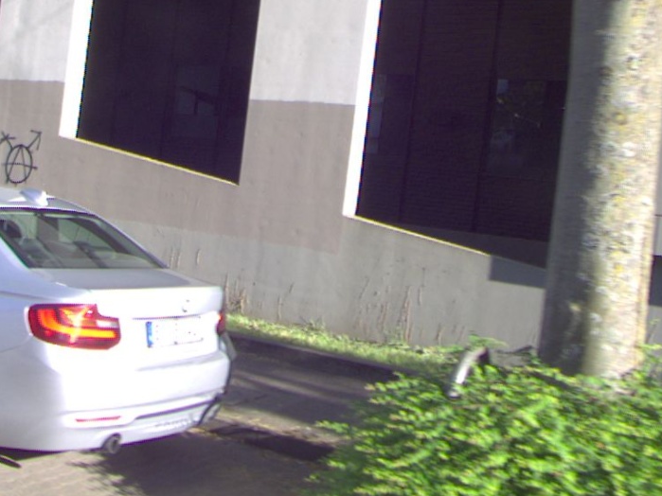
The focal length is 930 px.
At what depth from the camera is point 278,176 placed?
9873mm

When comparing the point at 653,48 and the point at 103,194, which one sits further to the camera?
the point at 103,194

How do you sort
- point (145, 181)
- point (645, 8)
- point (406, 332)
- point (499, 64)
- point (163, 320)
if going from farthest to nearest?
point (499, 64), point (145, 181), point (406, 332), point (163, 320), point (645, 8)

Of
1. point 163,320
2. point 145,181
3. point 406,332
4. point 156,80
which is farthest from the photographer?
point 156,80

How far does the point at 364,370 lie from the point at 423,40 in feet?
31.7

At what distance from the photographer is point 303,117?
9.77m

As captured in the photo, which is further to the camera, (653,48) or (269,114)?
(269,114)

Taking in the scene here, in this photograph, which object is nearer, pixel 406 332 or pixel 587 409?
pixel 587 409

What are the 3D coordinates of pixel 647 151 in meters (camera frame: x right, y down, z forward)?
(1.36, -0.41, 4.22)

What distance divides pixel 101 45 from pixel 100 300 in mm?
15887

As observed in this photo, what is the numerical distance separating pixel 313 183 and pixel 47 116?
3.77m

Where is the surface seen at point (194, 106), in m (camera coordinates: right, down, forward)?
(-3.36, -3.33, 22.57)

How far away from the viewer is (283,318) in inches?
386

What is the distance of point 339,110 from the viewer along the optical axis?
960 cm

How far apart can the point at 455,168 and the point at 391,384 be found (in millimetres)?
8737

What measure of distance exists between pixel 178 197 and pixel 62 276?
5.88 meters

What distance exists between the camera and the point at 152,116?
1864 cm

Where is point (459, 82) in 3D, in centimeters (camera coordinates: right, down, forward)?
(213, -269, 1602)

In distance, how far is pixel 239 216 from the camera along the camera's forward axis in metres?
10.1

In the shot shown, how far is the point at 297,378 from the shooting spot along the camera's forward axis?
776cm

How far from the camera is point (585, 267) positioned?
425 centimetres

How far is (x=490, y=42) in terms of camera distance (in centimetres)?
1582

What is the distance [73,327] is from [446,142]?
12362mm
